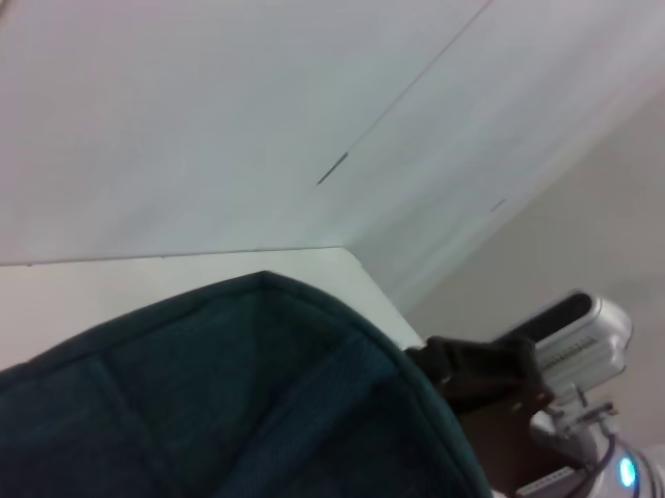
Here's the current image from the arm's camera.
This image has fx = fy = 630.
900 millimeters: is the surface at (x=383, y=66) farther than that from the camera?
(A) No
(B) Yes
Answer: (A) No
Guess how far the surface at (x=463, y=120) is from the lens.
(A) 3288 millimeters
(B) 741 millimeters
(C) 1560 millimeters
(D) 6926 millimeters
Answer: (B) 741 millimeters
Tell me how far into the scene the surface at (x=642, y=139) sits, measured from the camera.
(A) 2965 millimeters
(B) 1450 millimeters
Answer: (B) 1450 millimeters
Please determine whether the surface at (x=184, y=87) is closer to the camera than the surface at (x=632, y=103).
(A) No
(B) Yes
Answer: (B) Yes
